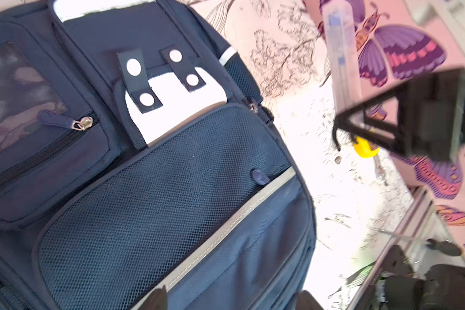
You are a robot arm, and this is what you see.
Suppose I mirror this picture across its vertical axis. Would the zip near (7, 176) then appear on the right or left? Right.
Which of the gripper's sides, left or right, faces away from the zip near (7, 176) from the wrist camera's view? Right.
